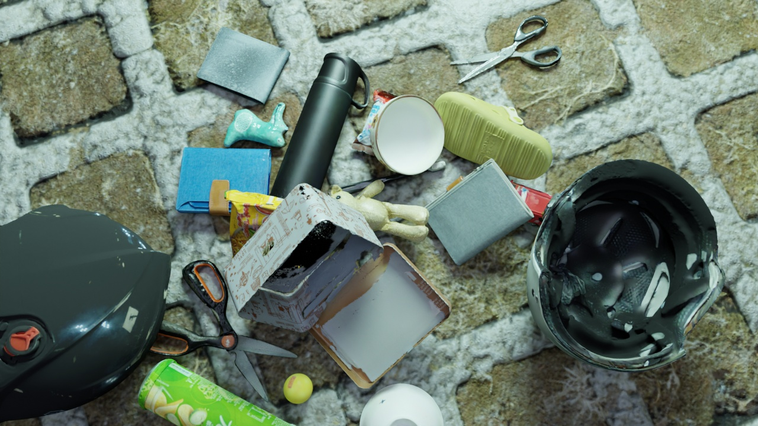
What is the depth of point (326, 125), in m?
0.772
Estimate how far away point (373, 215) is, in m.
0.750
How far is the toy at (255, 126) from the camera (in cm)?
82.8
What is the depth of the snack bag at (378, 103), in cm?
82.9
